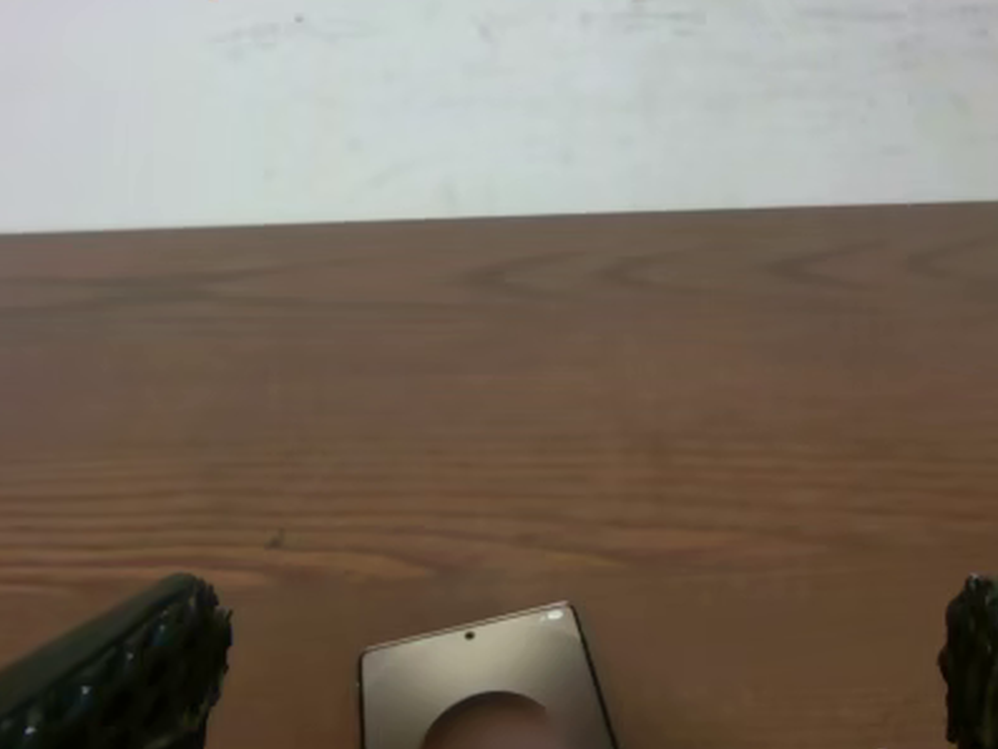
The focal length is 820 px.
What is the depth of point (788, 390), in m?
0.416
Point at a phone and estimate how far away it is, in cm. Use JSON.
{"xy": [481, 697], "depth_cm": 26.4}
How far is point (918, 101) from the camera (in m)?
0.588
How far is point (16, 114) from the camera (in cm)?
54.4
